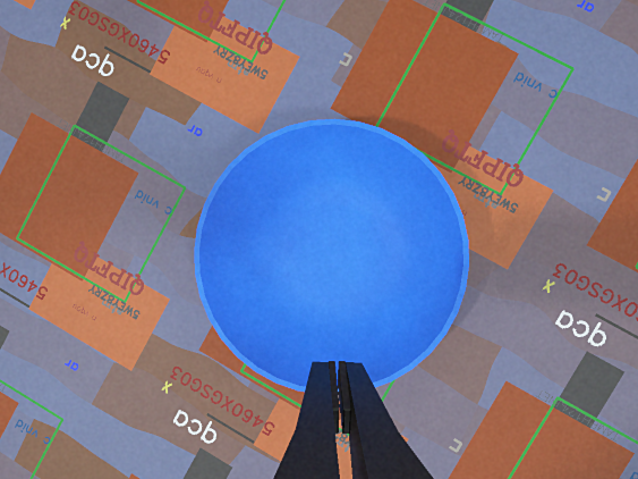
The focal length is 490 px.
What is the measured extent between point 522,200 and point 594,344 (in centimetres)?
9.7

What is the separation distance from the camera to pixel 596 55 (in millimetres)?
297

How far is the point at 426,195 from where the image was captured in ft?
0.92

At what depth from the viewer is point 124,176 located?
0.32 metres

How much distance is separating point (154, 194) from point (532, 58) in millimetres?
252

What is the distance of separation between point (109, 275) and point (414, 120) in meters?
0.22

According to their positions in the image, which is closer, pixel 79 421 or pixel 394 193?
pixel 394 193

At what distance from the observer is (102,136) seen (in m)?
0.32

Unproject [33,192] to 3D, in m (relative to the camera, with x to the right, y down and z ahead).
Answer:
(-0.193, -0.032, 0.328)

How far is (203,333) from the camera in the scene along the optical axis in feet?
1.04

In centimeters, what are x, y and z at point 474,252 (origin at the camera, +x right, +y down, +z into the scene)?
(9.6, 0.8, 30.3)

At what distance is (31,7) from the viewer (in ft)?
1.08

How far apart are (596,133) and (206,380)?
0.944 ft

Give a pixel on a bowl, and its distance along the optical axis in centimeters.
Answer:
(331,252), 30.6 centimeters

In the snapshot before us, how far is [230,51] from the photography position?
317mm

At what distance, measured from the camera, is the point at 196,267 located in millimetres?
277

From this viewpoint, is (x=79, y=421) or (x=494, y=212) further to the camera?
(x=79, y=421)
